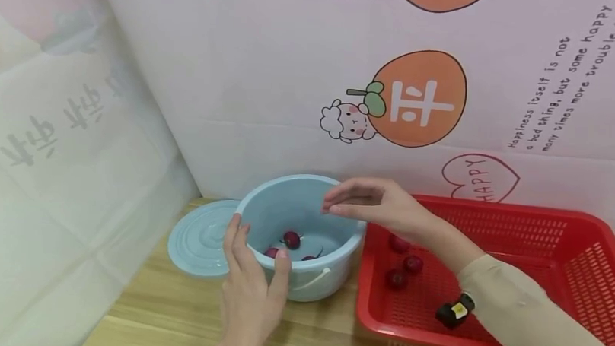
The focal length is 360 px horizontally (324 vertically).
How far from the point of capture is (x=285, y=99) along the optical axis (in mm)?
540

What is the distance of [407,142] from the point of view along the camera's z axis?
21.03 inches

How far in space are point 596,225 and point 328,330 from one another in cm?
42.9

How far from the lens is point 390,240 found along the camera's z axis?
25.47 inches

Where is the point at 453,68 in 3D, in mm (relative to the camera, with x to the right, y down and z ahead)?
(176, -139, 437)

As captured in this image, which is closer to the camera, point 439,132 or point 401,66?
point 401,66

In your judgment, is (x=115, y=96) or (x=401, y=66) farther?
(x=115, y=96)

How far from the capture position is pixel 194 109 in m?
0.611

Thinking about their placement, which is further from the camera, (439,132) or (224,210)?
(224,210)

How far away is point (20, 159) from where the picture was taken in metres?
0.439

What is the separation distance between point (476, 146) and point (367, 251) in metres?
0.228

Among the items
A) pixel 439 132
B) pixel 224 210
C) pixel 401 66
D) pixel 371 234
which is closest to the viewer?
pixel 401 66

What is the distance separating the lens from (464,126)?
0.491 m

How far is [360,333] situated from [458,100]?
0.394 meters

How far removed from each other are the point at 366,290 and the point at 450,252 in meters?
0.128

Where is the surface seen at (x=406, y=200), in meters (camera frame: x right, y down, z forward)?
(0.124, 0.039, 0.452)

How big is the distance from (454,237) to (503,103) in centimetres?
19.8

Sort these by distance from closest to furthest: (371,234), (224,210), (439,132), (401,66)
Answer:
(401,66)
(439,132)
(371,234)
(224,210)

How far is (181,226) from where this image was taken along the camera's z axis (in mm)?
709

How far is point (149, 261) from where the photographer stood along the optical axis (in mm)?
661

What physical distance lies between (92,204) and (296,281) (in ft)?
1.088

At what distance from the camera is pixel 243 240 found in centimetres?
48.3

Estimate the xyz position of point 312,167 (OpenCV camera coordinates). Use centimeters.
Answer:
(0.8, -1.1, 62.2)
